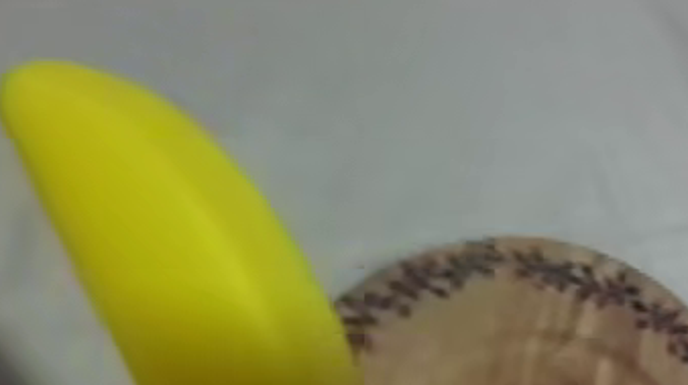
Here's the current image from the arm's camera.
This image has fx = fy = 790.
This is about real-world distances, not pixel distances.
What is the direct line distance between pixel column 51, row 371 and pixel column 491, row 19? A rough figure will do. approx. 36 cm
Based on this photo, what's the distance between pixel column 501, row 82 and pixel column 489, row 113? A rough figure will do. approx. 3 cm
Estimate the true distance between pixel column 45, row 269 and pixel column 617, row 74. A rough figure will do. approx. 39 cm
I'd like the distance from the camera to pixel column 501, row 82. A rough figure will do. approx. 51 cm
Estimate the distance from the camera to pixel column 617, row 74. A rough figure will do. approx. 52 cm
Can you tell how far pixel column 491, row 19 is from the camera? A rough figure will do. approx. 53 cm
